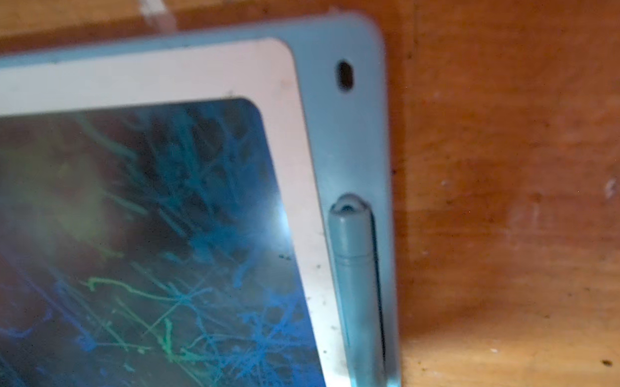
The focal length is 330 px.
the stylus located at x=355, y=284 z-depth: 8.1 cm
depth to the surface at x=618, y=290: 6.8 cm
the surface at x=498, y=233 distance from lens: 7.1 cm
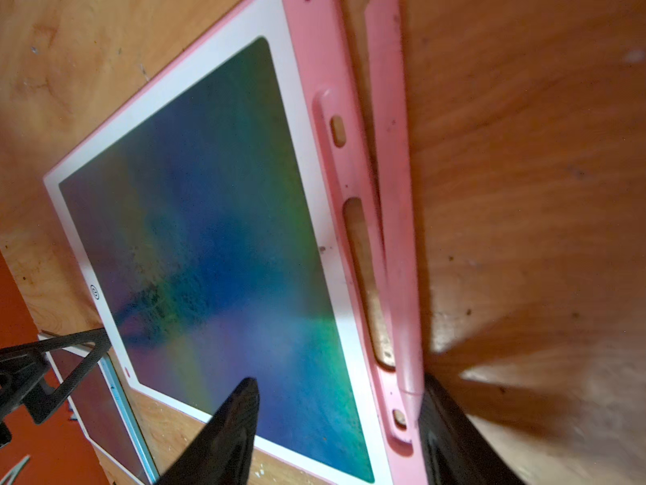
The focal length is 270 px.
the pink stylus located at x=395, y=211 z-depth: 8.0 cm
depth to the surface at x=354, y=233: 9.3 cm
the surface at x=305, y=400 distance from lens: 13.3 cm
